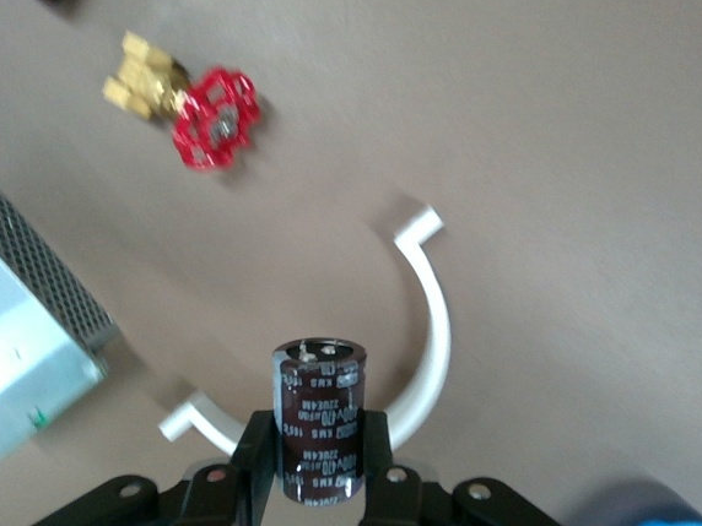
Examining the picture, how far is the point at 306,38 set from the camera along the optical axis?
25.0 centimetres

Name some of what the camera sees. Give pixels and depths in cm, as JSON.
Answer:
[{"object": "grey metal box", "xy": [11, 331], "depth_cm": 24.7}, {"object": "dark electrolytic capacitor", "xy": [316, 413], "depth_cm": 14.4}, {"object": "red valve", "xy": [210, 115], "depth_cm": 21.8}]

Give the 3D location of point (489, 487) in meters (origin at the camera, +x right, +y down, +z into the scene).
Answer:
(0.032, 0.052, 0.108)

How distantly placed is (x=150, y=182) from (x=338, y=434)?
0.191m

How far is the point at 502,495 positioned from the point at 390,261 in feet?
0.566

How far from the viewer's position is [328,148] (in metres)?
0.260

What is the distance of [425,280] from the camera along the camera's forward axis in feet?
0.804

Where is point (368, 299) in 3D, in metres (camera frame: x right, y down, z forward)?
(0.010, 0.021, 0.275)

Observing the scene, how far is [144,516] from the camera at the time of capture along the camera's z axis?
104mm

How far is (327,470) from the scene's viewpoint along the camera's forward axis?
146 millimetres

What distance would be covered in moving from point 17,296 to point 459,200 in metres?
0.239

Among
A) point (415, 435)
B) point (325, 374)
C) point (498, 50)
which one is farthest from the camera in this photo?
point (415, 435)

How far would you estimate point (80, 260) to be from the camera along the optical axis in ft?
0.912

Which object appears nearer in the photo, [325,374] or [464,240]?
[325,374]

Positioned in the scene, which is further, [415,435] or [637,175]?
[415,435]

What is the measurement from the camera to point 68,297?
0.872 feet

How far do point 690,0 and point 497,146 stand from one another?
113mm

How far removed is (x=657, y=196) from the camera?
257 mm
